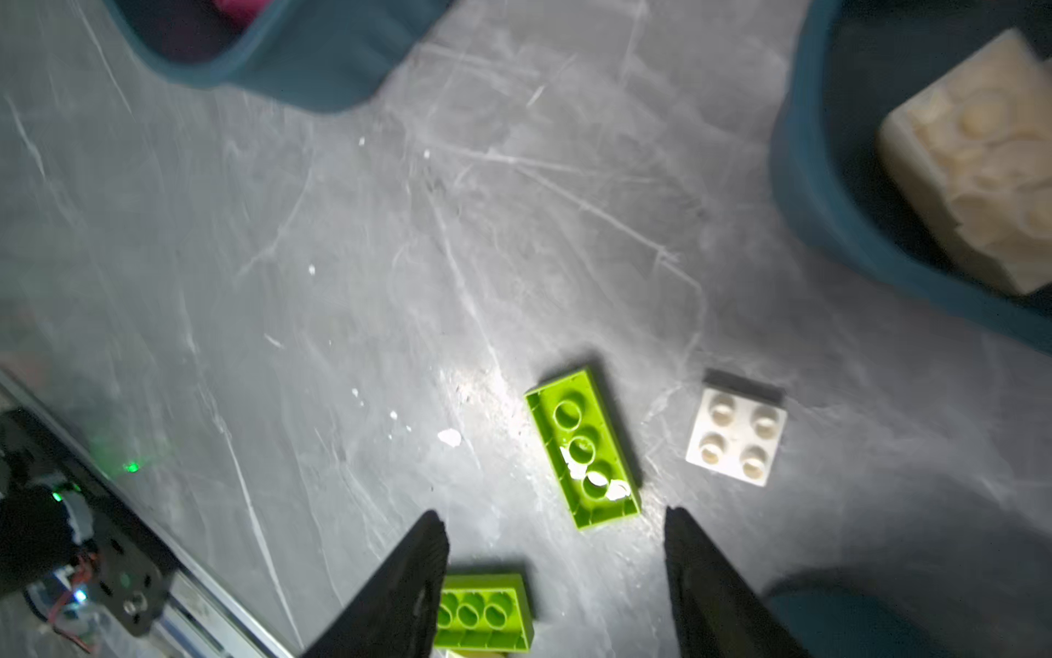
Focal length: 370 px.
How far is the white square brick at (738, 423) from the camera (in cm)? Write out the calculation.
Real span ≈ 3.2 cm
Edge pixels: (723, 473), (747, 397)
Span in pixels = √((747 − 723)² + (473 − 397)²) = 80 px
Distance from the camera = focal length × real span ÷ span in pixels = 370 × 3.2 ÷ 80 = 14.8 cm
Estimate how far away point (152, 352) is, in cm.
25.5
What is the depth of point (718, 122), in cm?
14.9
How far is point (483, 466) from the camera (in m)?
0.19
